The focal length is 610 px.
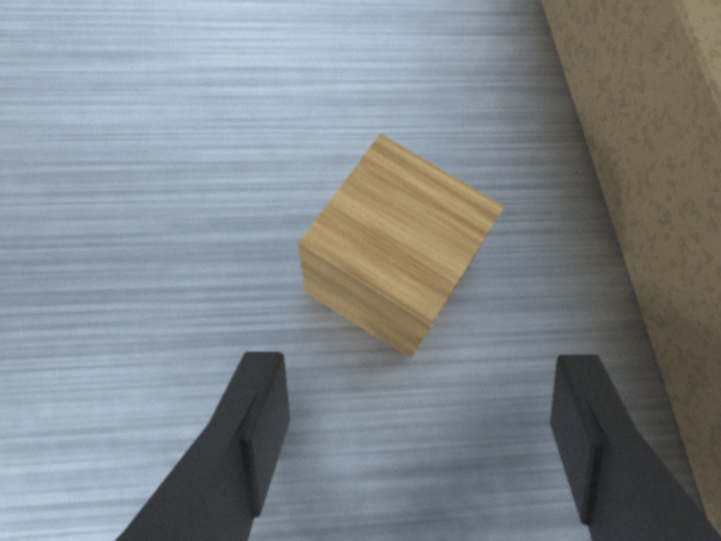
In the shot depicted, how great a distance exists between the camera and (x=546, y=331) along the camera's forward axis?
0.138m

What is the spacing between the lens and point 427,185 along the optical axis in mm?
118

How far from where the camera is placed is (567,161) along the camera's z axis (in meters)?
0.154

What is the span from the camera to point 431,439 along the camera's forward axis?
0.423ft

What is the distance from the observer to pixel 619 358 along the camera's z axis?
13.7 cm

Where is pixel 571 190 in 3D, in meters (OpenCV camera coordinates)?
(0.053, -0.020, 0.151)

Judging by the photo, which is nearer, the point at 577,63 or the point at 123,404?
the point at 123,404

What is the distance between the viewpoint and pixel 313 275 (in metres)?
0.124

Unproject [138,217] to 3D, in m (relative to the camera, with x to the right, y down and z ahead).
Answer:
(-0.051, -0.012, 0.143)

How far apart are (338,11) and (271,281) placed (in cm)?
7.9

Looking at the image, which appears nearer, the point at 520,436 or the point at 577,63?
the point at 520,436

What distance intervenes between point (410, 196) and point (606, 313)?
0.191 ft

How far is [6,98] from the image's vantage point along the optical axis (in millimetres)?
153

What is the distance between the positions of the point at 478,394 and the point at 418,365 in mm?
14

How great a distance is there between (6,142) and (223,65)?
2.13 inches

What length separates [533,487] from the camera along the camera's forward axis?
0.127 m
